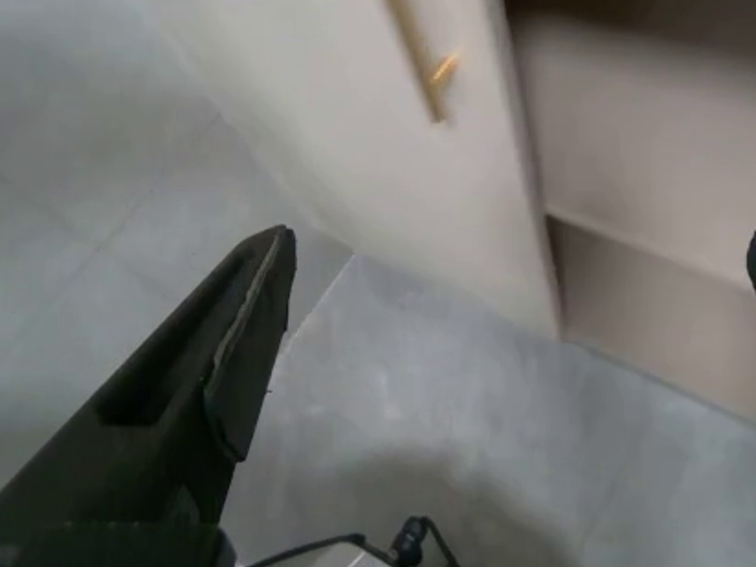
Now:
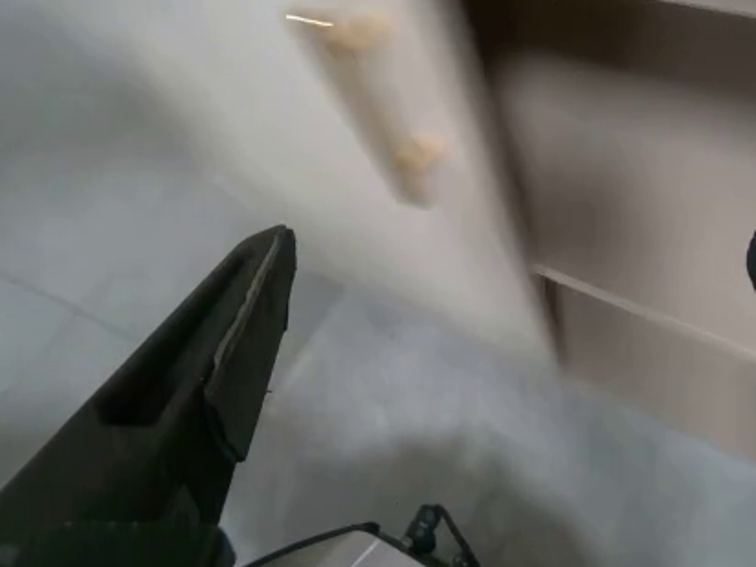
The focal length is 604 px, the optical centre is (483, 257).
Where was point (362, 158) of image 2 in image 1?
[392, 88]
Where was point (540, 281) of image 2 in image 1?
[545, 226]
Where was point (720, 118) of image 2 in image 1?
[720, 78]
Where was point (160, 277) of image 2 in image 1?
[181, 228]
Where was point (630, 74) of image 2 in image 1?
[636, 39]
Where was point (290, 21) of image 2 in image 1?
out of view
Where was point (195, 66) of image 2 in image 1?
[239, 1]
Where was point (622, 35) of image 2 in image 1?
[630, 3]
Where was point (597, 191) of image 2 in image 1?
[604, 142]
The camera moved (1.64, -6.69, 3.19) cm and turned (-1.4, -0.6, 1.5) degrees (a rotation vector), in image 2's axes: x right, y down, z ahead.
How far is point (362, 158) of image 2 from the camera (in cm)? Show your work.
In image 1: (392, 88)
Lens distortion: small
Corrected for the turn = (392, 88) rotated by (1.4, 0.6, -1.5) degrees = (393, 75)
Disparity in y = 75 − 158 = -83 px
Pixels from centre = 75 − 257 = -182 px
Depth = (focal length × move down − pixels from centre × move ahead) ÷ disparity = (604 × (-6.69) − (-182) × 3.19) ÷ (-83) = (-4040.76 − (-580.58)) ÷ (-83) = -3460.18 ÷ (-83) = 41.7 cm
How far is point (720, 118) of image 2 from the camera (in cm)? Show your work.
In image 1: (720, 78)
Lens distortion: small
Corrected for the turn = (720, 78) rotated by (1.4, 0.6, -1.5) degrees = (724, 55)
Disparity in y = 55 − 118 = -63 px
Pixels from centre = 55 − 257 = -202 px
Depth = (focal length × move down − pixels from centre × move ahead) ÷ disparity = (604 × (-6.69) − (-202) × 3.19) ÷ (-63) = (-4040.76 − (-644.38)) ÷ (-63) = -3396.38 ÷ (-63) = 53.9 cm
